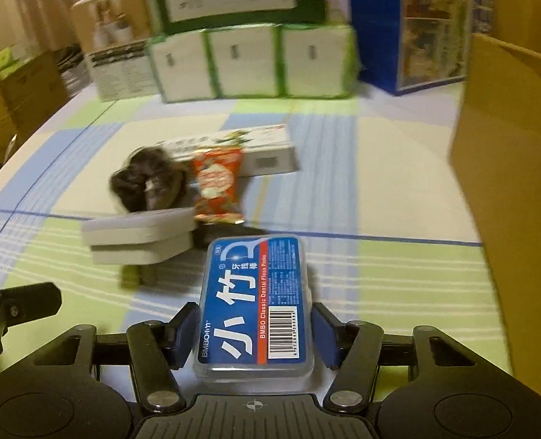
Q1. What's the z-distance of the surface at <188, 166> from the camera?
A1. 241 mm

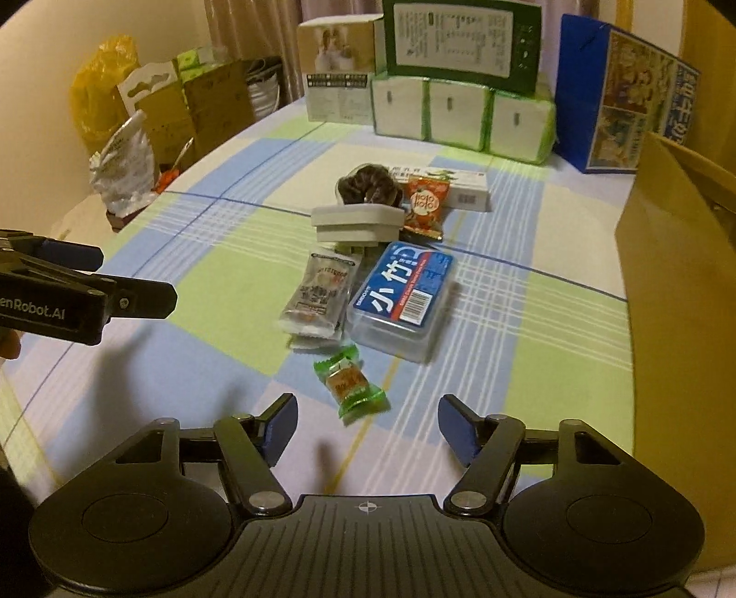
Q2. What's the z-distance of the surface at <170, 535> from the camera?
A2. 42 mm

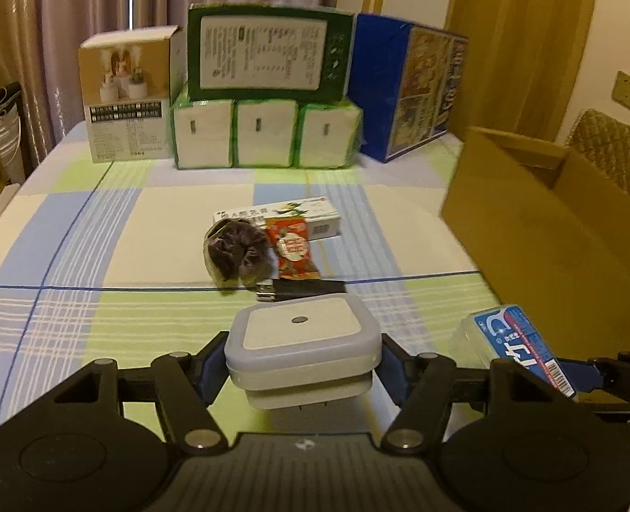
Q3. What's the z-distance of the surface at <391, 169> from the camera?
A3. 508 mm

